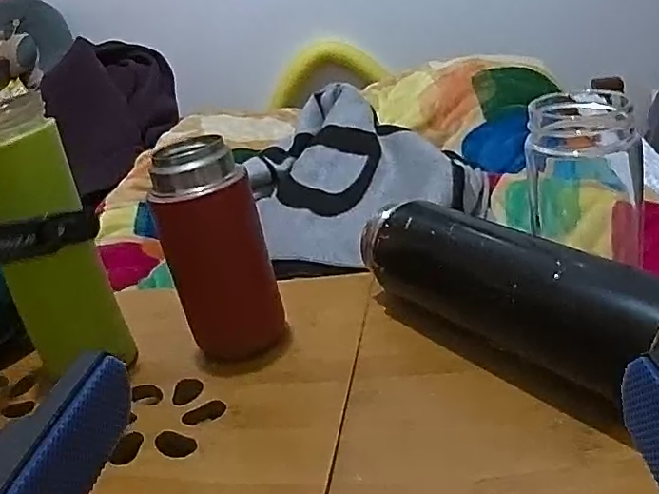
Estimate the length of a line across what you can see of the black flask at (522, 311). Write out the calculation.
Physical size ≈ 6.4 cm
Edges: (505, 359), (548, 240)
Apparent size = √((548 - 505)² + (359 - 240)²) = 127 px
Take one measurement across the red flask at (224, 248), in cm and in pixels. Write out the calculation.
Physical size ≈ 5.9 cm
Edges: (167, 265), (263, 238)
Apparent size = √((263 - 167)² + (265 - 238)²) = 100 px
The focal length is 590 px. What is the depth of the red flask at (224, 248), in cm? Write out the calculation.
Distance from the camera = focal length × physical size / apparent size = 590 × 5.9 / 100 = 34.8 cm
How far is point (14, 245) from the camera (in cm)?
23.5
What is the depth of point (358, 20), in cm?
179.0
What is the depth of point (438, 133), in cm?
96.8
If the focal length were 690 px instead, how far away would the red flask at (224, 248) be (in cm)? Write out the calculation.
Distance from the camera = focal length × physical size / apparent size = 690 × 5.9 / 100 = 40.7 cm
